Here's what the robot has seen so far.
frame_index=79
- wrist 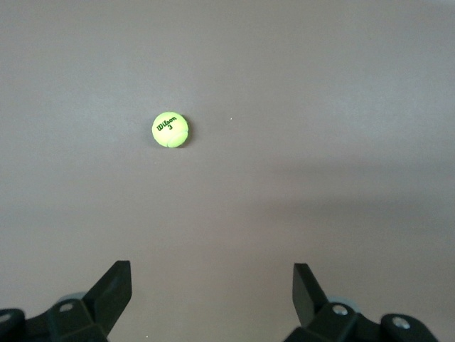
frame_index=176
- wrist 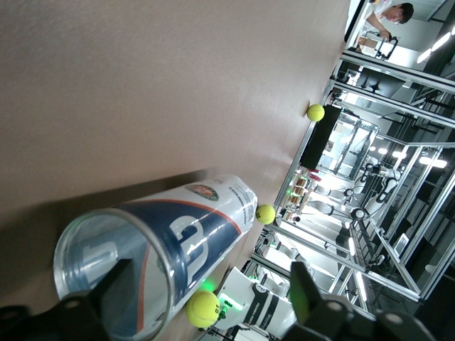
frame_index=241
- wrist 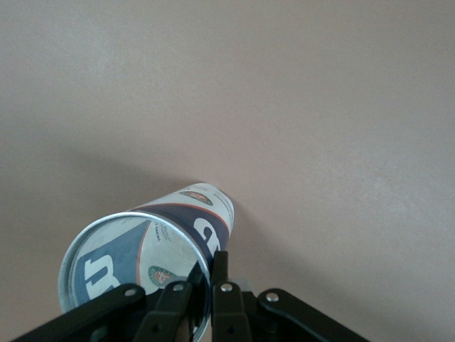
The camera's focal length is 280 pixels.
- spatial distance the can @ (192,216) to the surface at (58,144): 26.3 centimeters.
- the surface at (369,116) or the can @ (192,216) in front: The can @ (192,216).
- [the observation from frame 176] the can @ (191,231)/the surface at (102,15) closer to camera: The surface at (102,15).
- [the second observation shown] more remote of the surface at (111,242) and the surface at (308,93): The surface at (308,93).
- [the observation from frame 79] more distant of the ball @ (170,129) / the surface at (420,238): The surface at (420,238).
